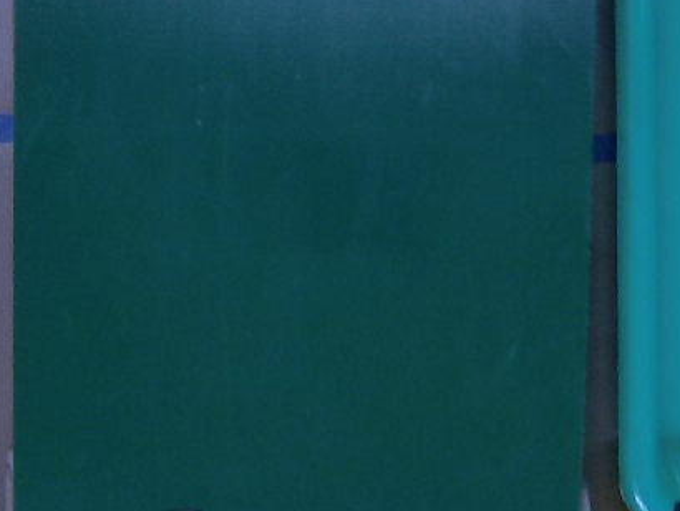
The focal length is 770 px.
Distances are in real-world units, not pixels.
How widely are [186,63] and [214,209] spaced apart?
0.04 meters

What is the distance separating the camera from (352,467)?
0.678ft

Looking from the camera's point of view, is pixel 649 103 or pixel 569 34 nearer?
pixel 569 34

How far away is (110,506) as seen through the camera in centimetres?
21.2

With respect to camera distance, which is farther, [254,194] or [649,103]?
[649,103]

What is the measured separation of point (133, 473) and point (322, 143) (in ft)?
0.33

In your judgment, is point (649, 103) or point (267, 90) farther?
point (649, 103)

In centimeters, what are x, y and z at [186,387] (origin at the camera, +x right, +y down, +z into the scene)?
(-4.1, 3.5, 20.9)

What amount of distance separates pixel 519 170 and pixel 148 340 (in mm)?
108

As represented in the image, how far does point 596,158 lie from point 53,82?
6.76 inches

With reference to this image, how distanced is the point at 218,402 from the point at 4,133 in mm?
137

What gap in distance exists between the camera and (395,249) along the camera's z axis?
202mm

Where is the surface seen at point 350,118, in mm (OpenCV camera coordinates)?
(3, -36, 202)

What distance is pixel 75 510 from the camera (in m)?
0.21

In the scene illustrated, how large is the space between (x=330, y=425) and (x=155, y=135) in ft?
0.29

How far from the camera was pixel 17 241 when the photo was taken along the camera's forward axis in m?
0.21

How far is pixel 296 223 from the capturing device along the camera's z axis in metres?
0.20

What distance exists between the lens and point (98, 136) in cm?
20.6

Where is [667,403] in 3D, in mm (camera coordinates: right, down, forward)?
(116, 52, 268)

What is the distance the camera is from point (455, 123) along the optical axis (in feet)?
0.65

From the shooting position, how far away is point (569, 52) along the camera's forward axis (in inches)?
7.69
